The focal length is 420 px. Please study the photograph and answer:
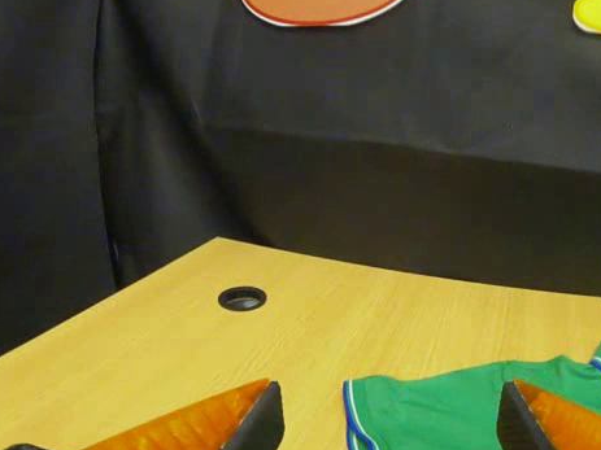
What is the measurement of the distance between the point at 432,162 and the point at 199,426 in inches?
14.80

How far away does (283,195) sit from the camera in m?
0.53

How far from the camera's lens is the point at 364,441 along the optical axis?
256 millimetres

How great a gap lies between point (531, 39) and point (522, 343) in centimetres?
34.1

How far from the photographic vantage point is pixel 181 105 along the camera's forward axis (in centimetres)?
56.0

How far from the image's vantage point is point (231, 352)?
369 millimetres

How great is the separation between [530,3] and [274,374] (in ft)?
1.51

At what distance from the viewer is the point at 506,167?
374 millimetres

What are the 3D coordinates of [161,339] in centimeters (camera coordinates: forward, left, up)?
(38.6, 14.4, -12.7)

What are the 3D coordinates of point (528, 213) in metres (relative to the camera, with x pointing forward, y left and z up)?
(0.382, -0.234, 0.011)

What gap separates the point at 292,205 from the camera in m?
0.53

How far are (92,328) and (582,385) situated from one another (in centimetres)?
46.8

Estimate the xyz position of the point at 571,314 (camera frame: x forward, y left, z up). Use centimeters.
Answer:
(36.5, -27.9, -11.8)

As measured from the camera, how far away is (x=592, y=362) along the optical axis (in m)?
0.28

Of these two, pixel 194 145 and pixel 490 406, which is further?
pixel 194 145

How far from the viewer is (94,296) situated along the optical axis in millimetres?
665

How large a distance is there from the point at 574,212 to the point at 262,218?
15.25 inches

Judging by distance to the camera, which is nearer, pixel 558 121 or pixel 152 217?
pixel 558 121

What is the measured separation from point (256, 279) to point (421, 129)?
273 millimetres

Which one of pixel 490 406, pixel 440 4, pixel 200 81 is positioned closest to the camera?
pixel 490 406

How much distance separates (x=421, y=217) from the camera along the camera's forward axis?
447mm

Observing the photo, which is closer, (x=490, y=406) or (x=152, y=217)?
(x=490, y=406)

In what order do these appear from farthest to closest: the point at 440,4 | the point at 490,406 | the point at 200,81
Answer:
the point at 200,81 → the point at 440,4 → the point at 490,406
